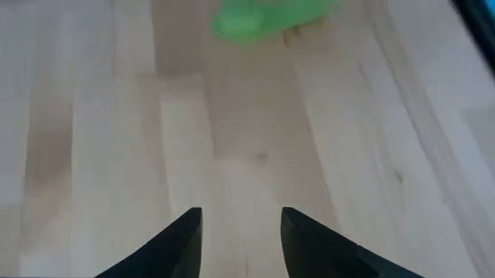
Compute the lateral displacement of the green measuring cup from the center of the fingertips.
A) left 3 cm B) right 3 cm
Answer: B)
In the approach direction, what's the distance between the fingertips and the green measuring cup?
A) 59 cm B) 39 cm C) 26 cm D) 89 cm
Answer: C)
